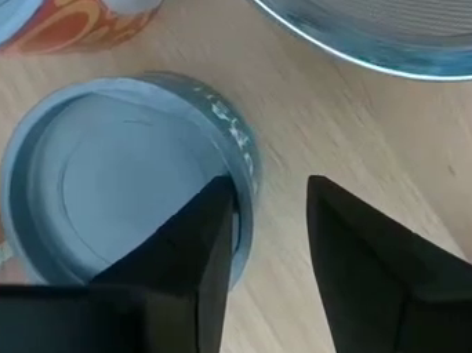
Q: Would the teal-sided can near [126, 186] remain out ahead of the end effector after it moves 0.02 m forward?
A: no
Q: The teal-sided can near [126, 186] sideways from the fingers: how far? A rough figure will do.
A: left: 0.04 m
